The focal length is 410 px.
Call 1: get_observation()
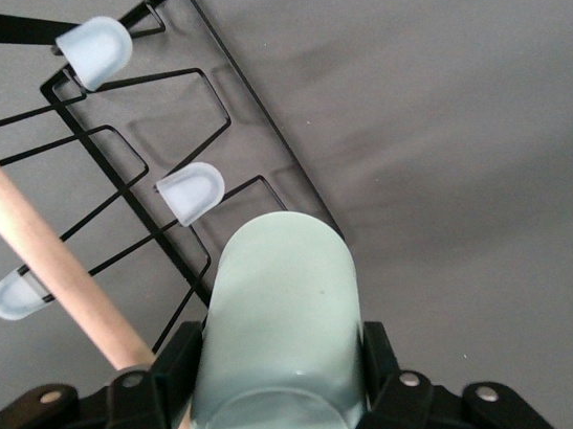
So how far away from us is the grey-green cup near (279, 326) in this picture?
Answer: 5.1 inches
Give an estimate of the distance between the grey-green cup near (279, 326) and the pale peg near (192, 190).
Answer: 2.5 inches
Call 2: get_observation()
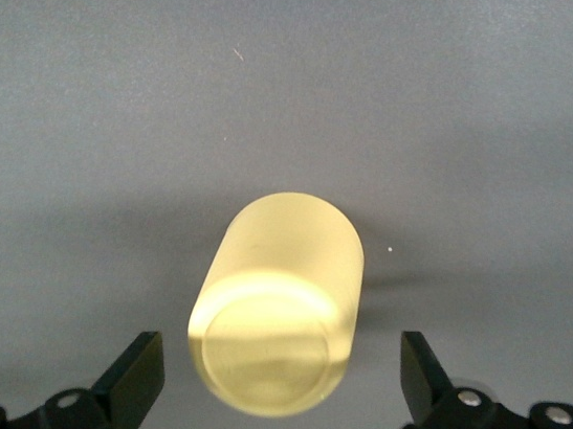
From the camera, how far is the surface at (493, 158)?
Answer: 7.8 inches
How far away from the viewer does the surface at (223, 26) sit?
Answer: 7.6 inches
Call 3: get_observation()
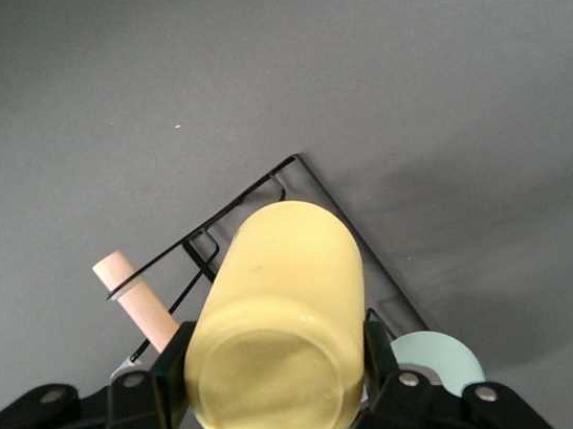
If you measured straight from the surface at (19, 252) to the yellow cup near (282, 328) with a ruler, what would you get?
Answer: 15.4 inches
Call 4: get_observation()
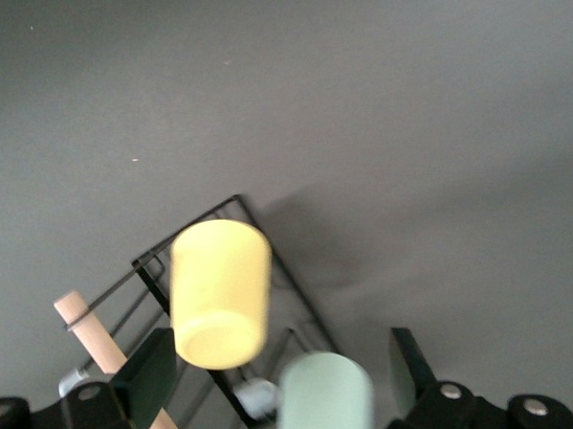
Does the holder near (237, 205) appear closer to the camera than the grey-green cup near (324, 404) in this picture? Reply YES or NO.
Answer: NO
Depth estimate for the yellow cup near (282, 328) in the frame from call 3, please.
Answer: 4.8 inches
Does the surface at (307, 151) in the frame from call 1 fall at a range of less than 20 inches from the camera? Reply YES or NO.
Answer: YES
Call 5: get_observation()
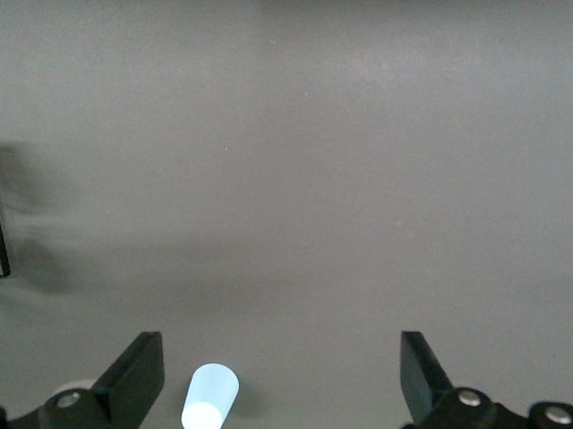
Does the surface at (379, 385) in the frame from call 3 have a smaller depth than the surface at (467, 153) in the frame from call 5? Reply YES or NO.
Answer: YES
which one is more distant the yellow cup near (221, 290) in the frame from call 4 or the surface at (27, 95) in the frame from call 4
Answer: The surface at (27, 95) in the frame from call 4
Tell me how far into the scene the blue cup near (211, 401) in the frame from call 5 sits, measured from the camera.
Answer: 22.9 inches
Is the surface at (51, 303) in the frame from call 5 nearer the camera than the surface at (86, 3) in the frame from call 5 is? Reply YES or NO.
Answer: NO
